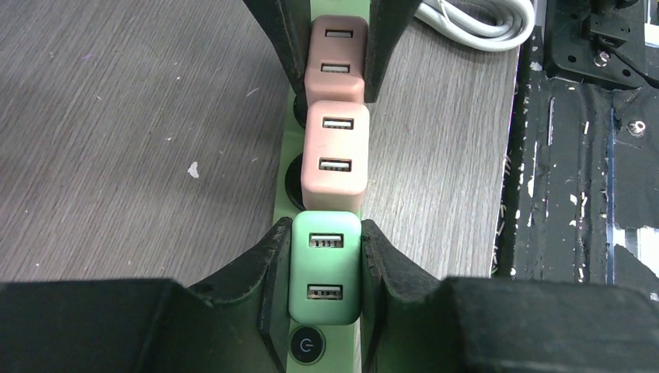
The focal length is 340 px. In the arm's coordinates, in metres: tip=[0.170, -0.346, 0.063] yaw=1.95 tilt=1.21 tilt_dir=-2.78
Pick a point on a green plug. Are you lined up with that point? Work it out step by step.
Green plug: pixel (326, 241)
Going straight down, the gripper lands at: (323, 228)
Offset right in the image ≈ 0.000 m
Offset up in the image ≈ -0.011 m
Image right, in the arm's axes = (cos(yaw), sin(yaw)) = (cos(1.95), sin(1.95)) = (-0.370, 0.929)
Image up, in the arm's axes = (-sin(yaw), cos(yaw)) = (-0.929, -0.370)
Move = offset right × image right + offset up × image up = 0.000 × (-0.370, 0.929) + (-0.011) × (-0.929, -0.370) = (0.010, 0.004) m
Goal = tip + move = (0.170, -0.346) + (0.010, 0.004) = (0.180, -0.342) m
Length of the move = √(0.010² + 0.004²) = 0.011 m
Lined up (within 0.02 m)? 0.011 < 0.02, so yes
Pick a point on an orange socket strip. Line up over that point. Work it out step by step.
Orange socket strip: pixel (335, 158)
Going straight down, the gripper lands at: (323, 228)
Offset right in the image ≈ 0.004 m
Offset up in the image ≈ 0.020 m
Image right, in the arm's axes = (cos(yaw), sin(yaw)) = (cos(1.95), sin(1.95)) = (-0.370, 0.929)
Image up, in the arm's axes = (-sin(yaw), cos(yaw)) = (-0.929, -0.370)
Move = offset right × image right + offset up × image up = 0.004 × (-0.370, 0.929) + 0.020 × (-0.929, -0.370) = (-0.020, -0.004) m
Goal = tip + move = (0.170, -0.346) + (-0.020, -0.004) = (0.150, -0.350) m
Length of the move = √((-0.020)² + (-0.004)²) = 0.02040 m
Already lined up (within 0.02 m)? 0.02040 ≥ 0.02, so no
